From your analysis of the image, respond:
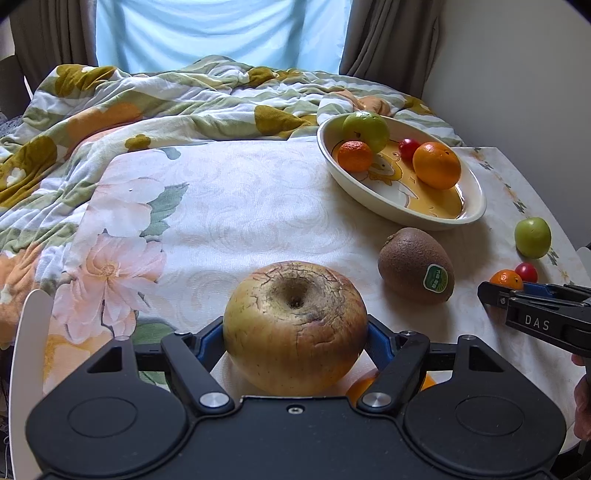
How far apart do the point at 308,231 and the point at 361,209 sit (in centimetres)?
6.1

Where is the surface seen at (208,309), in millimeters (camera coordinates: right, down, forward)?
(-57, 34, 171)

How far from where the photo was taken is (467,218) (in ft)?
0.696

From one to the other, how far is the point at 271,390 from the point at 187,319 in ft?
0.268

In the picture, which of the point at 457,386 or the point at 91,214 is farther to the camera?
the point at 91,214

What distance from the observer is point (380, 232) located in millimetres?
232

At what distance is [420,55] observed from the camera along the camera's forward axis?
100.4cm

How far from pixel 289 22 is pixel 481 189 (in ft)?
4.463

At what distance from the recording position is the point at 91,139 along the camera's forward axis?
526mm

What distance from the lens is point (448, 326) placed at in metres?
0.185

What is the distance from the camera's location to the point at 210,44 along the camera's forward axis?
1.015 metres

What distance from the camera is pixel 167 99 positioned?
2.136ft

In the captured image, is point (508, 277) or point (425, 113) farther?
point (425, 113)

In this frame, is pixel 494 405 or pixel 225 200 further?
pixel 225 200

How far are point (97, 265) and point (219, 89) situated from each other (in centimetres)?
85.5

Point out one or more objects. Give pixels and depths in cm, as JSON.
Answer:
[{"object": "wrinkled yellow-red apple", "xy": [295, 317], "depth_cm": 10.9}, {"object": "rumpled quilt", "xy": [166, 99], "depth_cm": 64.8}]

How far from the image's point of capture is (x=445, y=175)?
0.253 meters

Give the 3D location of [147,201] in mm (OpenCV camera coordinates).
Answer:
(-135, -51, 221)
